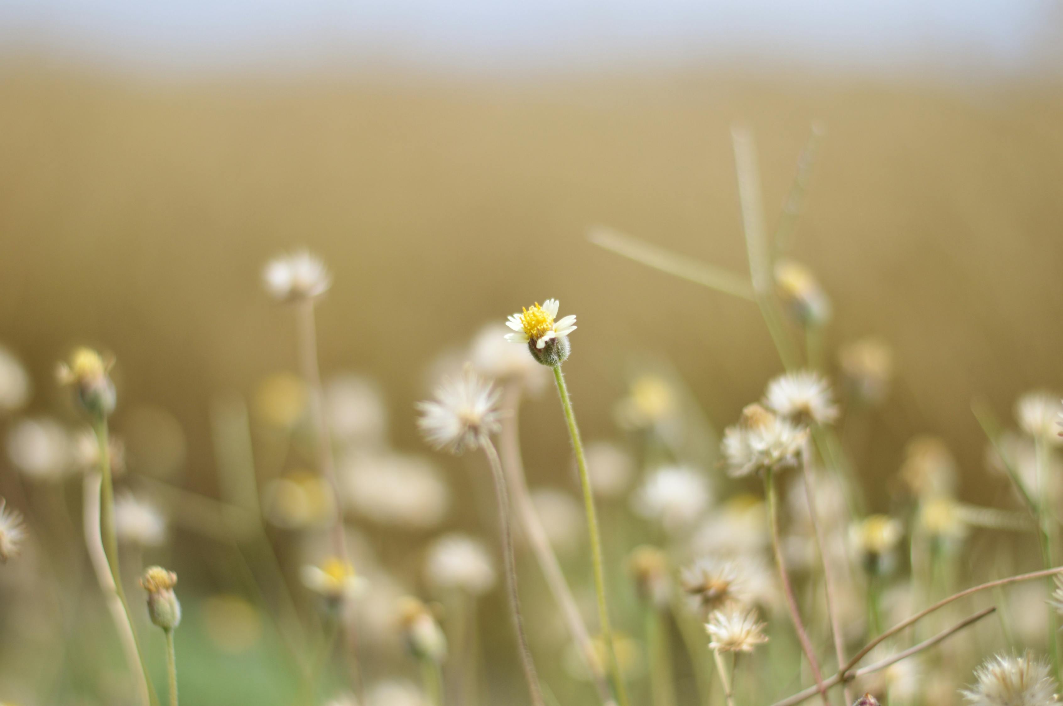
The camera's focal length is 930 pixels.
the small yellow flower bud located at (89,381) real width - 0.4 in
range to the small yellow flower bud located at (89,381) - 8.2 in
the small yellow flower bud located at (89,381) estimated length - 0.6 in
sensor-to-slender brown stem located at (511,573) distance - 7.1 in
